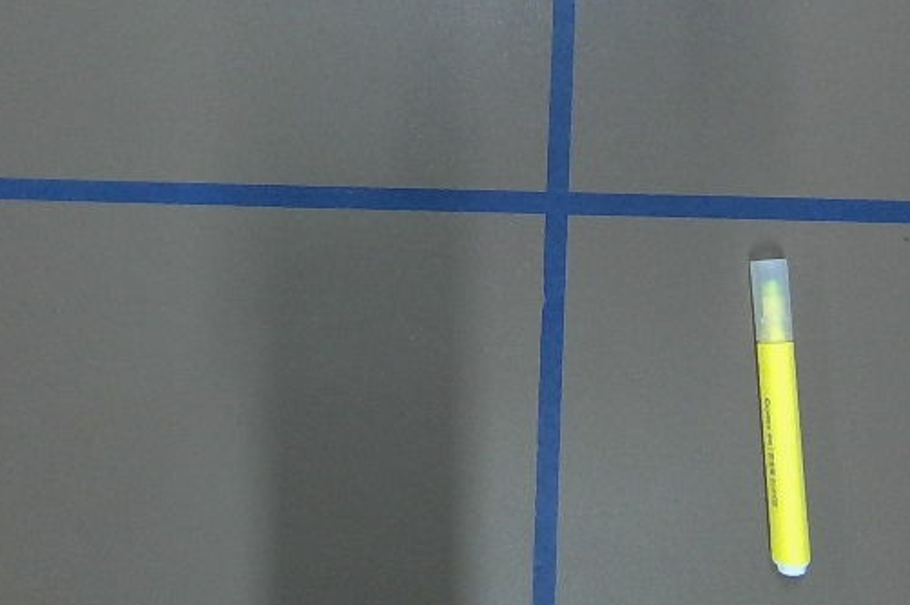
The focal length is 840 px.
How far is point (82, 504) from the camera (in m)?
0.382
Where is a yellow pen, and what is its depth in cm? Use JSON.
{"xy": [769, 272], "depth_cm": 36.2}
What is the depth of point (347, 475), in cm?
37.6
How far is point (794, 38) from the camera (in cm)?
37.3
